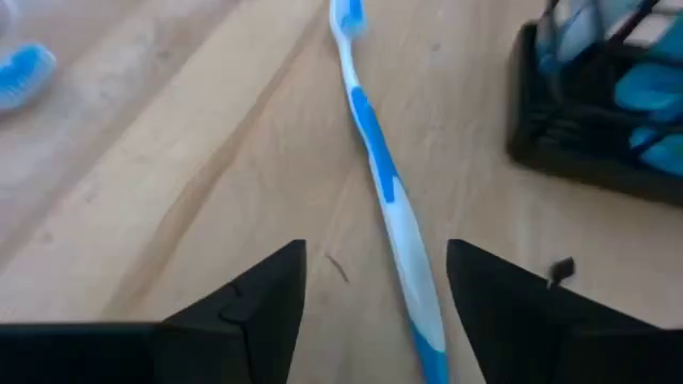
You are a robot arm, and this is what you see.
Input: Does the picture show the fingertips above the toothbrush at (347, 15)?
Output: no
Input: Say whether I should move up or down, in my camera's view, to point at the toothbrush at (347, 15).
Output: up
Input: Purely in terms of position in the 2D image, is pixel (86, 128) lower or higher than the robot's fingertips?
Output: higher
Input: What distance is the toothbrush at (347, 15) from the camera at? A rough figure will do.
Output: ~7 in
